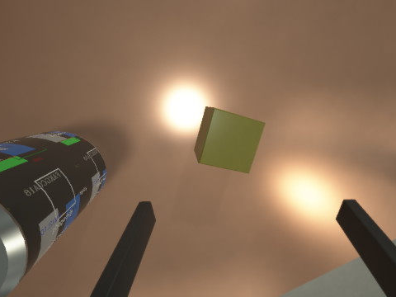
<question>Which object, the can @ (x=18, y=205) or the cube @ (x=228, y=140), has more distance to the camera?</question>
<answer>The cube.</answer>
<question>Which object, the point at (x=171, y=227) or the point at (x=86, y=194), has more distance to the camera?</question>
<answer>The point at (x=171, y=227).</answer>
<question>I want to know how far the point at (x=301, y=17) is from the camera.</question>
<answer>7.1 in.</answer>
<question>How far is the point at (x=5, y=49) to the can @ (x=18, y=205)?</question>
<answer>5.7 in.</answer>
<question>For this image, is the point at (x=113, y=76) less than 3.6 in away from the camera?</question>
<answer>No.</answer>
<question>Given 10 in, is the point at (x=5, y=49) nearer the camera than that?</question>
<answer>Yes.</answer>
